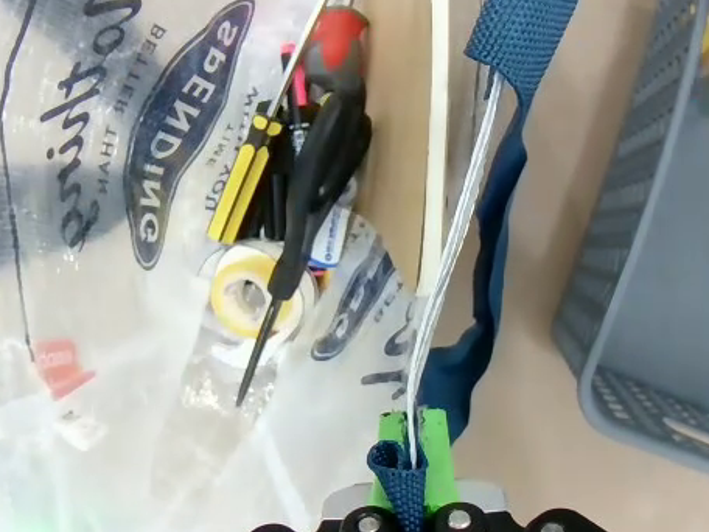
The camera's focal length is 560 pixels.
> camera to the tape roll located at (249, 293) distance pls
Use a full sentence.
The estimated depth of the tape roll located at (249, 293) from the camera is 325 mm.
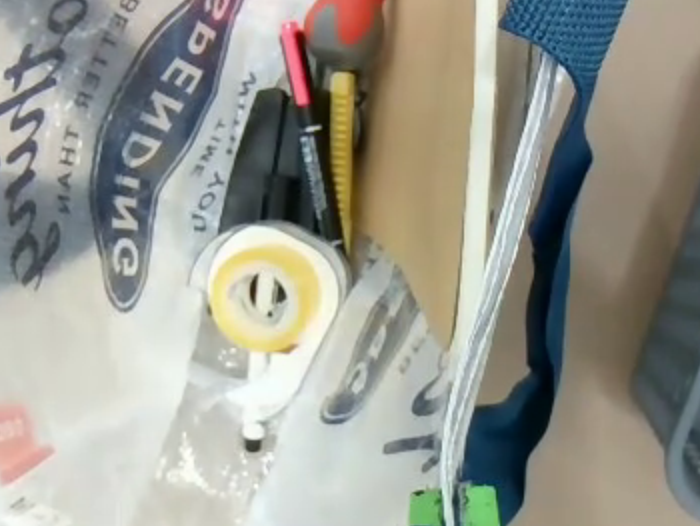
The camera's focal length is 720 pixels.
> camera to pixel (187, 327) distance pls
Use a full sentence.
The estimated depth of pixel (187, 327) from the camera is 343 mm.
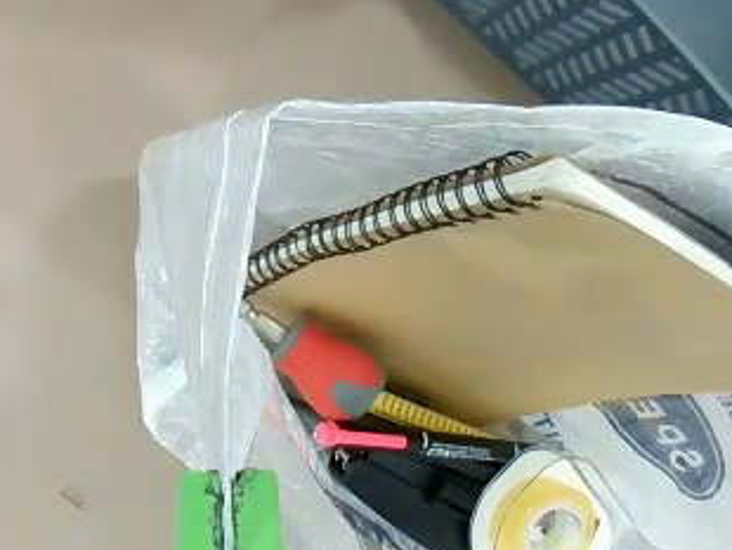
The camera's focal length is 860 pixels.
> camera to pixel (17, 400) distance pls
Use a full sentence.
The estimated depth of pixel (17, 400) from the camera is 360 mm.
